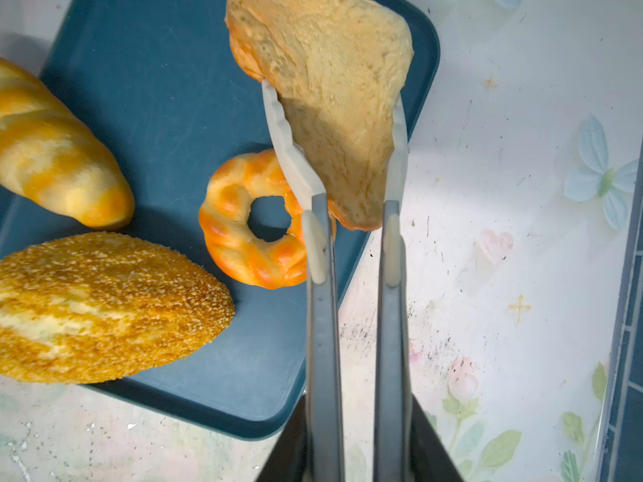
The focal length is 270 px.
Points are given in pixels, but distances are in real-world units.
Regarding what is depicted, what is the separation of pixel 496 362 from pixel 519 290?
0.074m

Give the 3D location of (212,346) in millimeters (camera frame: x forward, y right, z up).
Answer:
(247, -93, -87)

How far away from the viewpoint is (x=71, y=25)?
0.779 ft

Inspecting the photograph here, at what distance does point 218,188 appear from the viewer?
0.720 feet

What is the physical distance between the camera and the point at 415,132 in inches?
9.91

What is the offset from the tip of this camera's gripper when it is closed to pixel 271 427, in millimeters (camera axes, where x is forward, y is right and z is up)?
(153, -54, -103)

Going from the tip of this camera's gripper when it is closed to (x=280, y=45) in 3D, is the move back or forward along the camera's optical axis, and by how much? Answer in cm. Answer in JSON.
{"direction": "forward", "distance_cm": 5.1}

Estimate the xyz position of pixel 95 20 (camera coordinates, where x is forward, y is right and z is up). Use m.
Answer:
(0.240, -0.172, 0.158)

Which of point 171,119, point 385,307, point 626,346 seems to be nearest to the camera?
point 385,307

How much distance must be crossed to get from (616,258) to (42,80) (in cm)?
54.4

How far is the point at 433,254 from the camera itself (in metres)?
0.254

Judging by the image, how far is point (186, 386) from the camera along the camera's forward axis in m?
0.247

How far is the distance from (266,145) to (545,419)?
1.264 ft

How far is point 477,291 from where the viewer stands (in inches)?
10.05

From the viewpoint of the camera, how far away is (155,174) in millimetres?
241

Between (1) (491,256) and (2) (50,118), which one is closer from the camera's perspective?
(2) (50,118)

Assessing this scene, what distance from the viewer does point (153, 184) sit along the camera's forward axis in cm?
24.1

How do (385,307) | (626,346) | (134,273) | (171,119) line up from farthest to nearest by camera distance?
(626,346)
(171,119)
(134,273)
(385,307)

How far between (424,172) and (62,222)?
0.307 m

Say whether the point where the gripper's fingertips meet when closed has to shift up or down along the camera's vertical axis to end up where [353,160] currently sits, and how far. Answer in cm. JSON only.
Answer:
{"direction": "up", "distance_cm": 9.1}

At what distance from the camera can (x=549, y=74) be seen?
254 millimetres

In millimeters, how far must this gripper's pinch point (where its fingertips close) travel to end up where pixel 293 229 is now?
149

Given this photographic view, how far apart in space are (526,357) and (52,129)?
1.434 ft

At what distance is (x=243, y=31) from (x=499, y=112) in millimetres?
240

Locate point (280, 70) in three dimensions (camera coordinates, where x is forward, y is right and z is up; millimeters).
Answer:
(141, -19, 78)

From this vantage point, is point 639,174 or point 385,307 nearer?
point 385,307

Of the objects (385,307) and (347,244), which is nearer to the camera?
(385,307)
